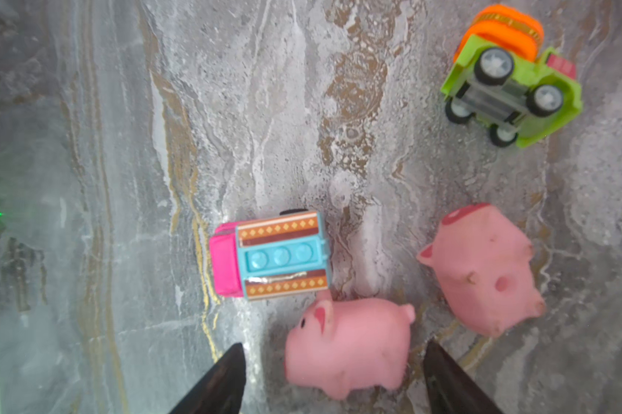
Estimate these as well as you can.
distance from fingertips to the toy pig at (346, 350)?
18 millimeters

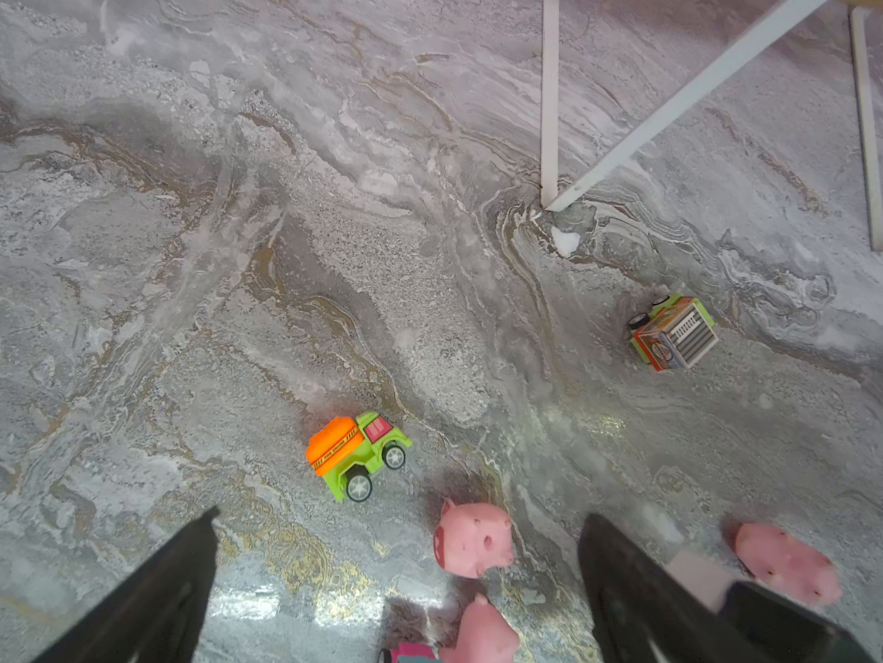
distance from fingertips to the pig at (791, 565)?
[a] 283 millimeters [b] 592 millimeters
a

